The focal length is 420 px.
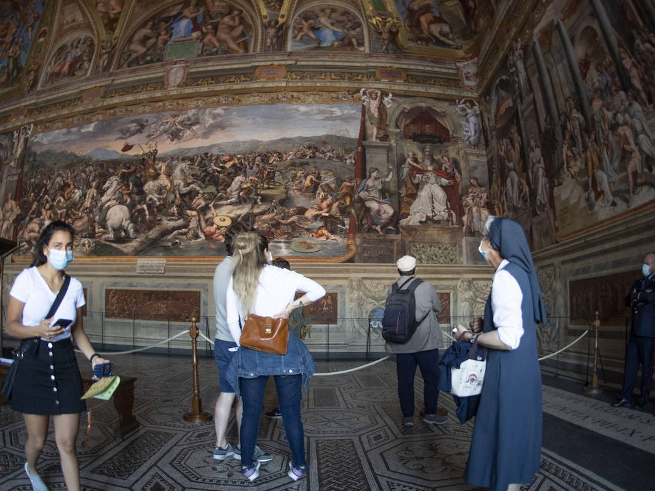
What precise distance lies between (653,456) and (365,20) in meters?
12.7

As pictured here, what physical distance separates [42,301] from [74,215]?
1219cm

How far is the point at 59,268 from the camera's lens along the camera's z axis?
2271 millimetres

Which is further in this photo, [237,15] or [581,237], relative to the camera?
[237,15]

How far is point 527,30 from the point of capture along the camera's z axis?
30.3 ft

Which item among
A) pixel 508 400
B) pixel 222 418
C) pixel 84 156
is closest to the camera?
pixel 508 400

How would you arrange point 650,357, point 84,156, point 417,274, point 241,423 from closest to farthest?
point 241,423, point 650,357, point 417,274, point 84,156

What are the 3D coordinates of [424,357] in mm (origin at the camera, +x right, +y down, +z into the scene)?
(996, 1164, 4306)

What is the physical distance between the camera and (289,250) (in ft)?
37.6

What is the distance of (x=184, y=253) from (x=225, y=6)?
25.3 feet

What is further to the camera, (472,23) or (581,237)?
(472,23)

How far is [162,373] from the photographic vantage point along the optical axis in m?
7.40

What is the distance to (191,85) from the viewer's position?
12.7m

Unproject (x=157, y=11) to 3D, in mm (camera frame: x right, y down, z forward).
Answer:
(-5327, -7280, 13553)

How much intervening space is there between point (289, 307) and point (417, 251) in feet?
30.1

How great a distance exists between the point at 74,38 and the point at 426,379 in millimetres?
15725

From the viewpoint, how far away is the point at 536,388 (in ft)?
6.87

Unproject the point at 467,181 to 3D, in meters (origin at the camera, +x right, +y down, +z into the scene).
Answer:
(3.89, -1.76, 11.95)

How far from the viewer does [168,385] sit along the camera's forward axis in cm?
640

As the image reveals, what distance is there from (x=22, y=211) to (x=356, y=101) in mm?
10973

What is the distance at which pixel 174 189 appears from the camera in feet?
40.0

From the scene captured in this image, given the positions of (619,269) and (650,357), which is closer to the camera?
(650,357)

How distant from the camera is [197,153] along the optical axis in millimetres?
12347
